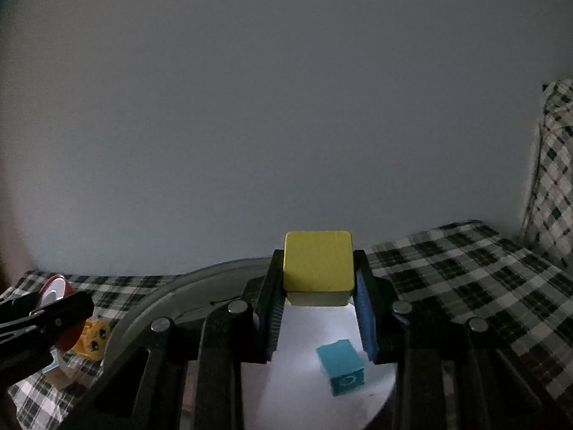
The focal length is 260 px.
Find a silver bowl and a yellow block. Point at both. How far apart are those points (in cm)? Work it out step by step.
Silver bowl: pixel (154, 305), depth ~ 22.6 cm
Yellow block: pixel (318, 267), depth ~ 10.6 cm
Gap in the image plane ~ 20.5 cm
Depth gap = 22.6 - 10.6 = 12.0 cm
Straight-line distance = sqrt(gap in the image plane**2 + depth gap**2) = sqrt(20.5**2 + 12.0**2) = 23.8 cm
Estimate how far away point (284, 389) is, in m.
0.175
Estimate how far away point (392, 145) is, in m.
0.384
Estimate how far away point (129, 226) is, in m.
0.363
